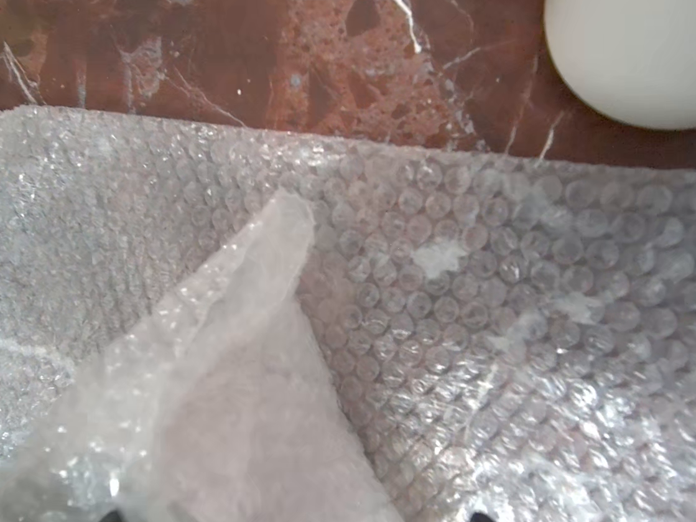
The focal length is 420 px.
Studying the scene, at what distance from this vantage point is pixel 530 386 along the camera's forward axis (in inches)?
6.53

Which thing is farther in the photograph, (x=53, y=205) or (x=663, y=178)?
(x=53, y=205)

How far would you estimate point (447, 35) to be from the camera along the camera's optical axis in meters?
0.177

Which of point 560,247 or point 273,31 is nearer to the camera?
point 560,247

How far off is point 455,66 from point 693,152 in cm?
8.4

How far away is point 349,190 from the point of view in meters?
0.181

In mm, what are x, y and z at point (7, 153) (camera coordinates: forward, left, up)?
(219, 194, 57)

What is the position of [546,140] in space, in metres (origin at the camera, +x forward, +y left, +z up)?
(0.169, -0.071, 0.040)

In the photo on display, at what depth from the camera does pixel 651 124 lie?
0.506ft

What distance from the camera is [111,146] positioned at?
20.5cm

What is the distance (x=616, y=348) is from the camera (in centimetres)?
16.2

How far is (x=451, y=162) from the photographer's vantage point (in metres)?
0.174

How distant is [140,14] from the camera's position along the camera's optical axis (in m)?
0.204

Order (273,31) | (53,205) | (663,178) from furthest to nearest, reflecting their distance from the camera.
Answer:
1. (53,205)
2. (273,31)
3. (663,178)

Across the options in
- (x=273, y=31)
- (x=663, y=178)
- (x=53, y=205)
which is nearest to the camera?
(x=663, y=178)

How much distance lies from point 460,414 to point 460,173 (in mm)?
88

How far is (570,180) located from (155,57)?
0.190 metres

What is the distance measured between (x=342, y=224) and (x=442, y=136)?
5.0cm

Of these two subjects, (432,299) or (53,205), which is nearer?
(432,299)

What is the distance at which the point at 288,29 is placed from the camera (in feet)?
0.621

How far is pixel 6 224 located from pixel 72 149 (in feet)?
0.198

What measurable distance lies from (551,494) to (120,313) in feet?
0.669

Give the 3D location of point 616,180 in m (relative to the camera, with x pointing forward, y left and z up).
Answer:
(0.164, -0.093, 0.026)
